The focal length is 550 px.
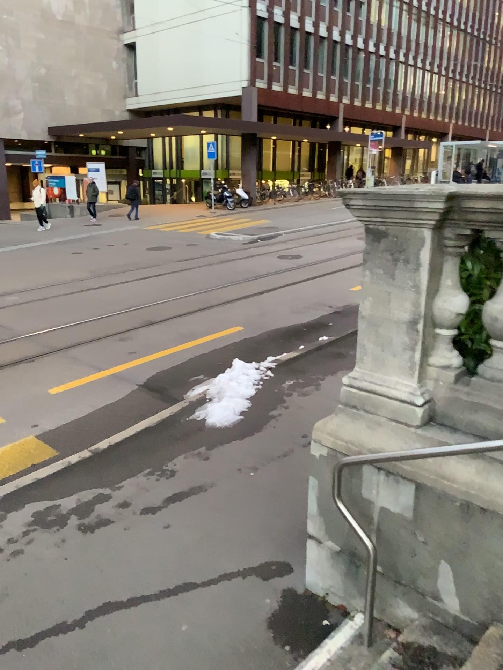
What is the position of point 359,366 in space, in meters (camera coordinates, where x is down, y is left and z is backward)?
(0.19, -0.53, -2.72)

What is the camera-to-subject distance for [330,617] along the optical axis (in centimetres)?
279

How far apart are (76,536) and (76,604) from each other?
2.01 feet

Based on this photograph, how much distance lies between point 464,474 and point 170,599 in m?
1.72

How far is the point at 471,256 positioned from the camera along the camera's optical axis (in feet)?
8.21

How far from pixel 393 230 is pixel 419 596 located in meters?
1.69

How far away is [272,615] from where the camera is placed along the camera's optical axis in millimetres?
2881

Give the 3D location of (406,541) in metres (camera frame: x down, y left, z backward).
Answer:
(0.99, -0.72, -2.57)

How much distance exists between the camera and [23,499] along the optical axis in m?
4.02

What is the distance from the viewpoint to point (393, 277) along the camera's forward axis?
8.28ft

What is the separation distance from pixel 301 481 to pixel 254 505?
0.44 m

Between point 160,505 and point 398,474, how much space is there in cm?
196

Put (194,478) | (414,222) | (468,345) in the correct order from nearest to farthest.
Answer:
1. (414,222)
2. (468,345)
3. (194,478)

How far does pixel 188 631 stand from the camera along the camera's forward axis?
2809 mm

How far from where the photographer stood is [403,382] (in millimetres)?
2613

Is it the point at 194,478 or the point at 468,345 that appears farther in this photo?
the point at 194,478

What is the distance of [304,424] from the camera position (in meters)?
4.99

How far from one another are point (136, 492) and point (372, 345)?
227 centimetres

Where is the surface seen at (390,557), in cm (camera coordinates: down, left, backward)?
(110, -67, -264)

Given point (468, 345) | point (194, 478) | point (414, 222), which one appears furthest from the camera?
point (194, 478)

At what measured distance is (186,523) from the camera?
364 centimetres
